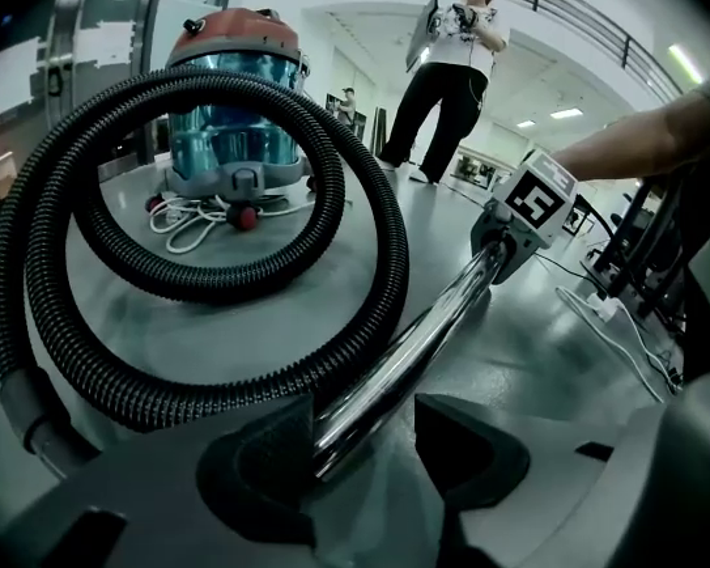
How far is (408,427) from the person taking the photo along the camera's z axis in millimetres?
117

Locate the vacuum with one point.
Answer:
[232, 114]

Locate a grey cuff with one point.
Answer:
(37,419)

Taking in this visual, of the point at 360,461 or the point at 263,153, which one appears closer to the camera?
the point at 360,461

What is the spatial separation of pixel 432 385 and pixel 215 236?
0.374 metres

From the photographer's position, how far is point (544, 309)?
267 mm

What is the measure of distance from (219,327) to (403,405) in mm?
170

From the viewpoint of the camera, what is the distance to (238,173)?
0.296 meters

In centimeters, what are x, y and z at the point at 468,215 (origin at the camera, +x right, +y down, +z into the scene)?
(44.4, -27.8, 69.9)

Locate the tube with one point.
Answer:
[402,350]

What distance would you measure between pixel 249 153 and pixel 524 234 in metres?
0.489

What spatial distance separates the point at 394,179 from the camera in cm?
99.8

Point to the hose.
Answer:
[385, 232]

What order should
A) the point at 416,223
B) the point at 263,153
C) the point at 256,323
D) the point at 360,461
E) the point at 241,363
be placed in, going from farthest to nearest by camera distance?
the point at 416,223
the point at 263,153
the point at 256,323
the point at 241,363
the point at 360,461

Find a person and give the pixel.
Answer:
(449, 62)

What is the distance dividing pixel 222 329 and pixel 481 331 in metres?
0.271

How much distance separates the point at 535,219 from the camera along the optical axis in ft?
0.581

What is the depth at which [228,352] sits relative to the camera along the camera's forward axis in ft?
0.463

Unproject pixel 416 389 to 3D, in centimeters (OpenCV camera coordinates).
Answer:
(5.0, 8.6, 14.4)

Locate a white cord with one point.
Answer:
(195, 224)

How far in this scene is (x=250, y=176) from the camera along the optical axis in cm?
30.9

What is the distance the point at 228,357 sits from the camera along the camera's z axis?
0.137m

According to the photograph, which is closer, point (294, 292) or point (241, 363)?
point (241, 363)
